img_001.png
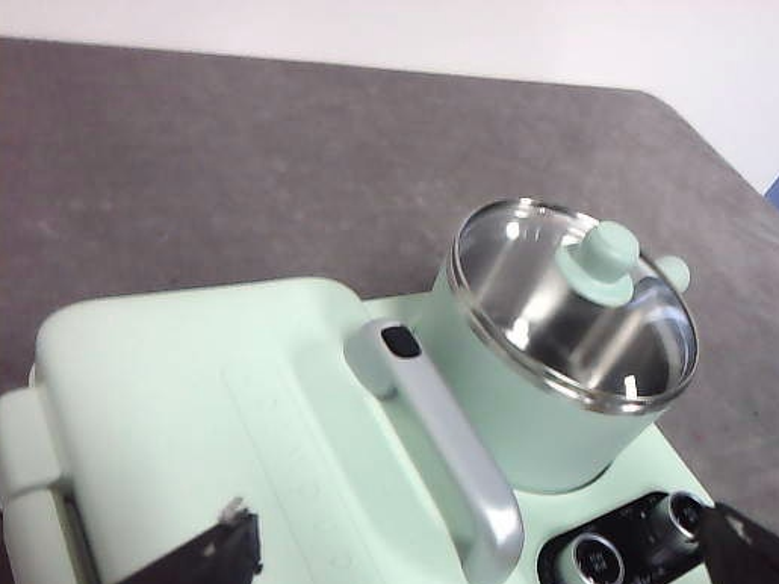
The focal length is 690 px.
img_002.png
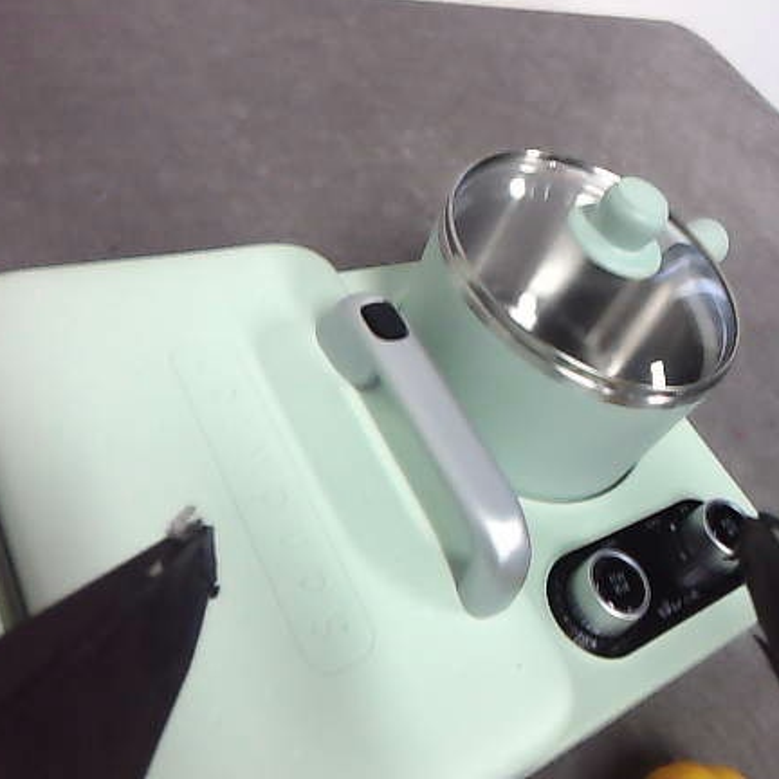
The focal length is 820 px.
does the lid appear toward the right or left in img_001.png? right
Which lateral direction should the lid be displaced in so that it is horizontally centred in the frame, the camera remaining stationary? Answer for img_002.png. left
